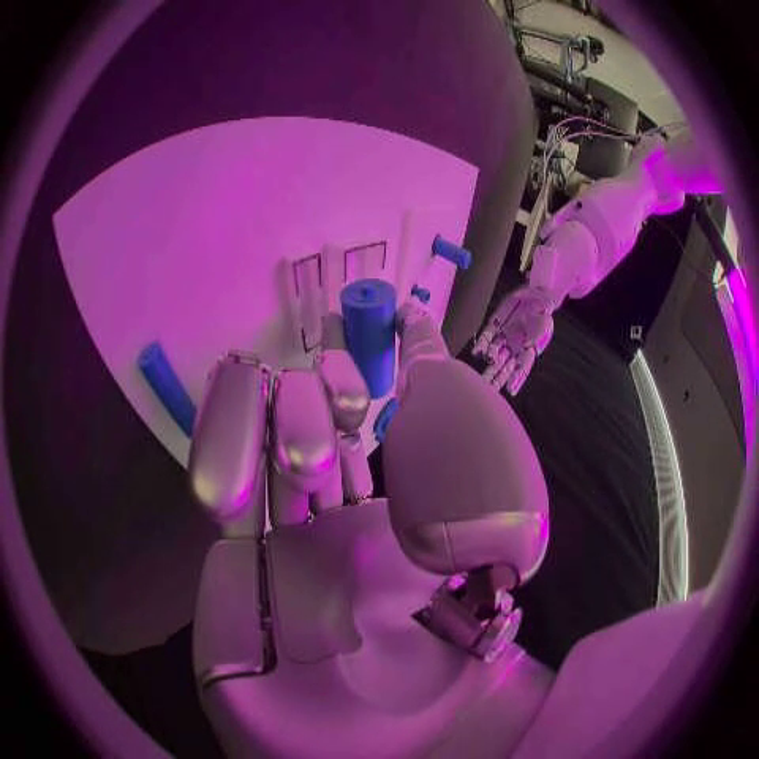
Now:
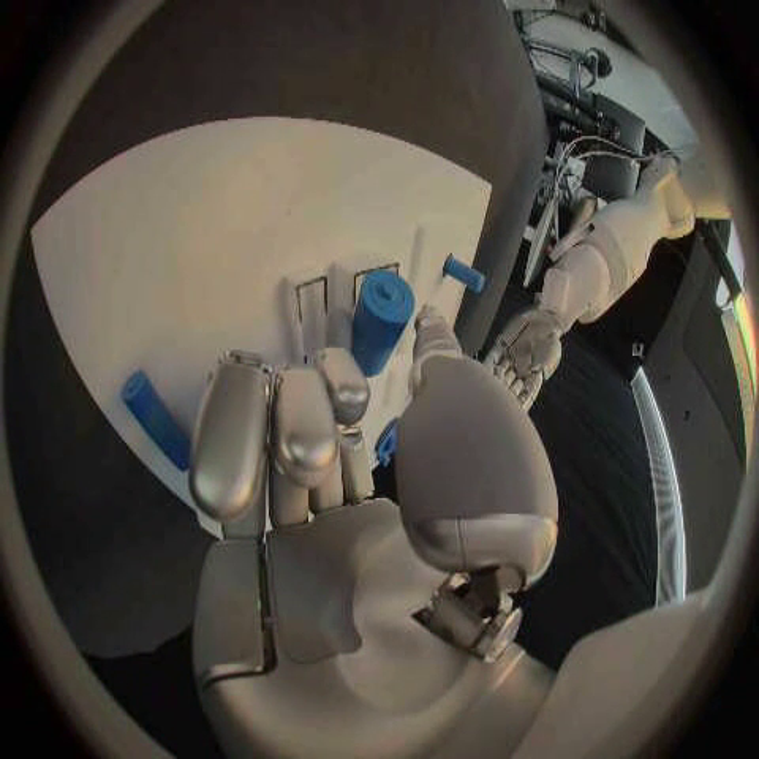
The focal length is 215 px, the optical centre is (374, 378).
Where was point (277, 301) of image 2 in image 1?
[277, 279]
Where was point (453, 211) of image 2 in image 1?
[439, 194]
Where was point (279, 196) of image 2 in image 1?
[277, 187]
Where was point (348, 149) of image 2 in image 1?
[337, 142]
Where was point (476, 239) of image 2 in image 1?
[465, 221]
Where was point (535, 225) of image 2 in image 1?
[529, 209]
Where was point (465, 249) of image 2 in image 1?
[454, 229]
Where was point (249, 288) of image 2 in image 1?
[252, 268]
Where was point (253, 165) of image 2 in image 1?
[254, 160]
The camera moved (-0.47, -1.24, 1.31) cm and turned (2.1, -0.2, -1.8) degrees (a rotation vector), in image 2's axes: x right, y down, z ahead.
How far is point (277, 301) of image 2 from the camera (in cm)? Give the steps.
In image 1: (277, 279)
Lens distortion: too large to triangulate
Estimated depth ≈ 11.0 cm
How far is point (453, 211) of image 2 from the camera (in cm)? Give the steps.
In image 1: (439, 194)
Lens distortion: too large to triangulate
Estimated depth ≈ 18.6 cm
